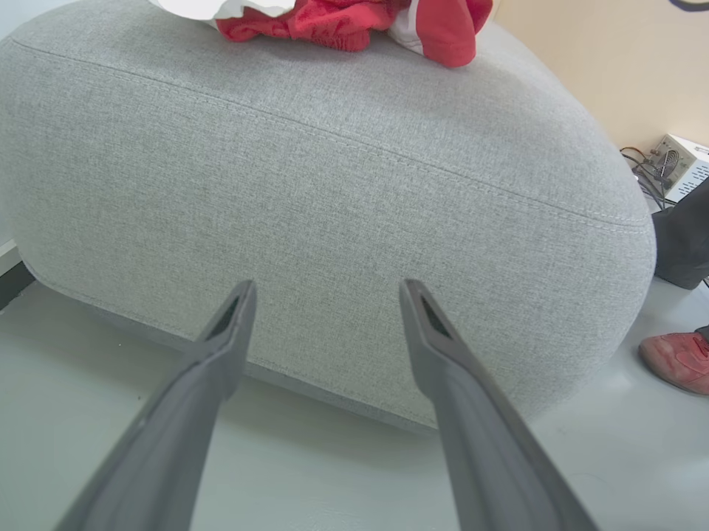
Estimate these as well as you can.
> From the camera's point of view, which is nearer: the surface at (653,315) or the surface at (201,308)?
The surface at (201,308).
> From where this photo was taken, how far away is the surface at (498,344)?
Around 244 millimeters.
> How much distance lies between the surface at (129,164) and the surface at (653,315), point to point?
Around 925 millimeters.
